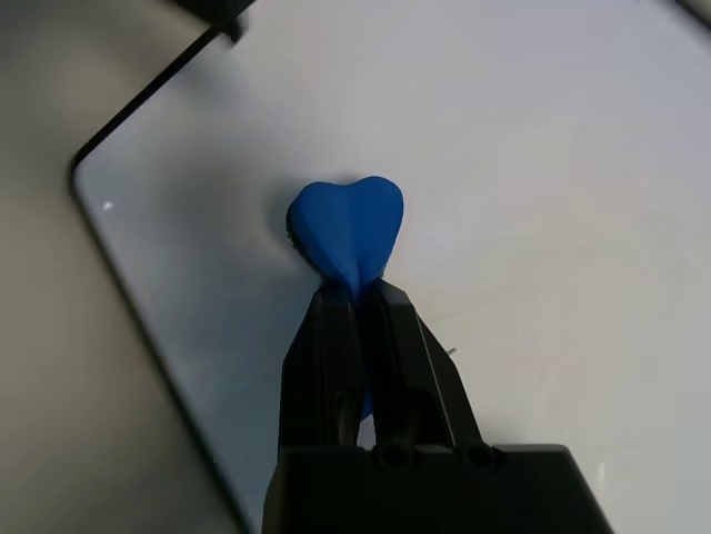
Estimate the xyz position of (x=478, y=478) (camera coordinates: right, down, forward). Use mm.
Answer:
(19, 32, 65)

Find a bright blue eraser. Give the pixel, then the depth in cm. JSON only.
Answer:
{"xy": [347, 231], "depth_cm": 13.4}

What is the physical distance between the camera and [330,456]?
0.218 ft

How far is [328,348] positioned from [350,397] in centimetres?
1.2

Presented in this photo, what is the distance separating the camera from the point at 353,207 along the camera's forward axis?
138mm

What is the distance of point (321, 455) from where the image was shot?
0.067 m

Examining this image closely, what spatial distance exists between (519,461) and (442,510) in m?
0.015

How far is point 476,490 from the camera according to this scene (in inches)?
2.49

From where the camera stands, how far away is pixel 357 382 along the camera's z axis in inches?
3.33

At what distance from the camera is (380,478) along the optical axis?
64 millimetres

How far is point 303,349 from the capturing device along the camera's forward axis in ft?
0.304

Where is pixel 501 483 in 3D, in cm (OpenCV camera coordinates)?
(2.2, 3.2, 6.4)

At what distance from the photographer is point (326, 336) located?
95mm
